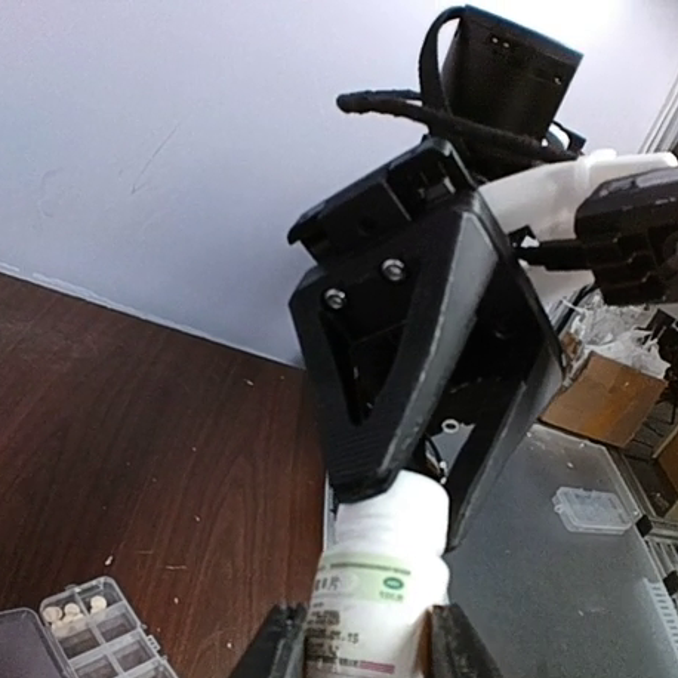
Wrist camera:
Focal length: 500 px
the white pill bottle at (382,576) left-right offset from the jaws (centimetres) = 0.3 to the right
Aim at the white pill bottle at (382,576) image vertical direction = up
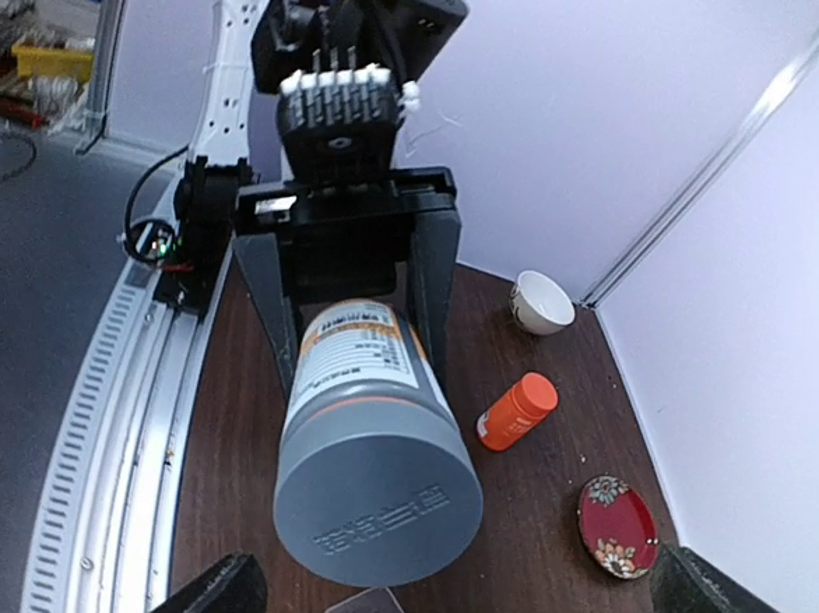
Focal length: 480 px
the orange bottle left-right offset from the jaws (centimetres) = 9.0 to the right
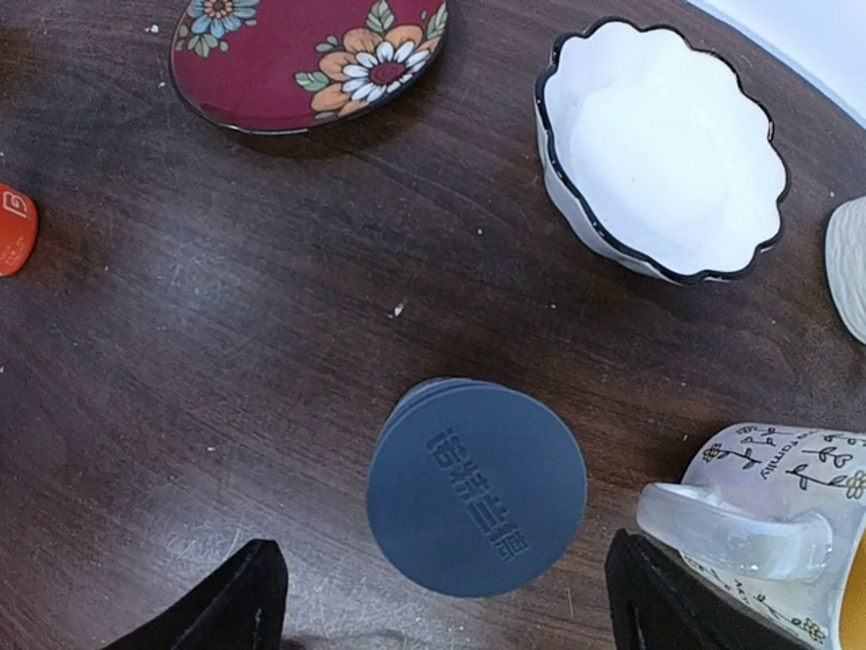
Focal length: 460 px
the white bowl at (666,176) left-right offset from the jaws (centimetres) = 11.7 to the right
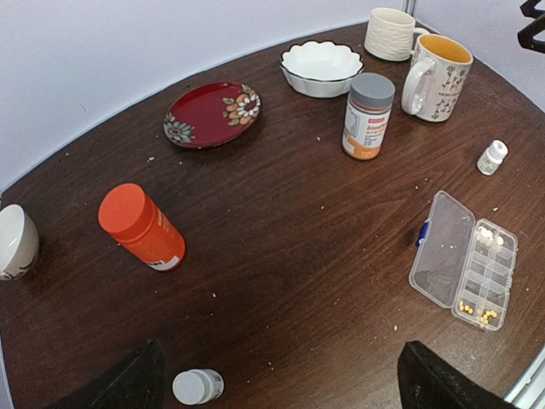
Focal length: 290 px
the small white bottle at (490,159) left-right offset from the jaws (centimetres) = 29.3 to the right
